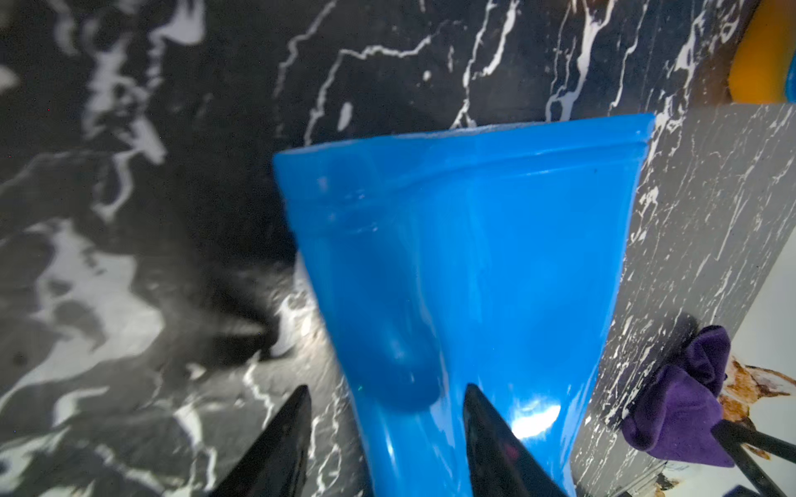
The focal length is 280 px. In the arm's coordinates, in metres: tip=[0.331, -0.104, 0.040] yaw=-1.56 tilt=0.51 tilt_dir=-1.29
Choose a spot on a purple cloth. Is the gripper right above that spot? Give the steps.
Purple cloth: at (680, 408)
Spot straight below the gripper: (358, 350)
Gap right in the image ≈ 0.389 m
Gap up in the image ≈ -0.207 m
Image right, in the arm's axes = (cos(yaw), sin(yaw)) = (cos(-1.56), sin(-1.56)) = (0.011, -1.000)
Image up, in the arm's axes = (-sin(yaw), cos(yaw)) = (1.000, 0.011)
Move = gap right × image right + gap up × image up = 0.389 × (0.011, -1.000) + (-0.207) × (1.000, 0.011) = (-0.203, -0.391) m
Target = tip + move = (0.331, -0.104) + (-0.203, -0.391) = (0.128, -0.495) m
Distance to move = √((-0.203)² + (-0.391)²) = 0.441 m
Lined up (within 0.02 m)? 0.441 ≥ 0.02, so no
